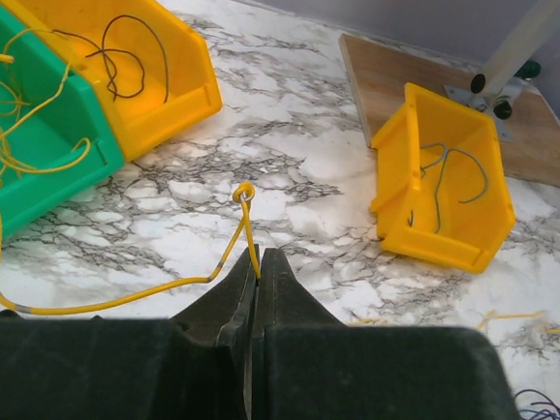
[request] Estimate depth: the spot at (341, 205).
[reply] 40.8 centimeters
[request] How far is the spot at (236, 247) from where the picture was taken?
[reply] 33.8 centimeters
[request] I'm trying to figure out if the spot at (140, 35) or the spot at (489, 267) is closer to the camera. Which?
[reply] The spot at (140, 35)
[request] How far from the camera would you say the spot at (420, 45) is?
[reply] 68.4 centimeters
[request] how far away is the spot at (306, 132) from the camera in this shot
[reply] 45.1 centimeters
[request] How far is the spot at (396, 257) from where the picture was taken?
[reply] 39.8 centimeters
[request] In the actual world, the spot at (140, 35) is how far from the spot at (420, 45)?
[reply] 51.4 centimeters
